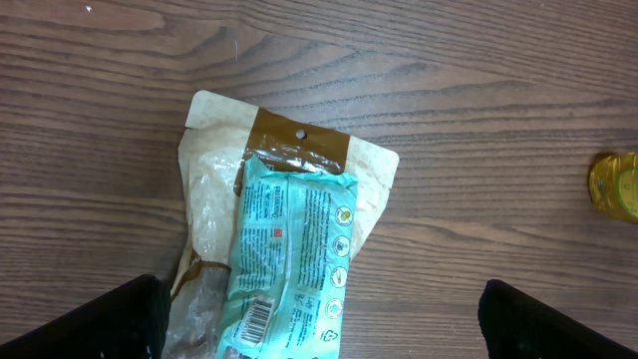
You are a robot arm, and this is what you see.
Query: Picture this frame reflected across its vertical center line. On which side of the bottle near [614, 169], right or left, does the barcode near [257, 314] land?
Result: right
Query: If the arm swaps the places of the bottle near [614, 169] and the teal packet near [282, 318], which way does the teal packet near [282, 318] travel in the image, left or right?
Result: right
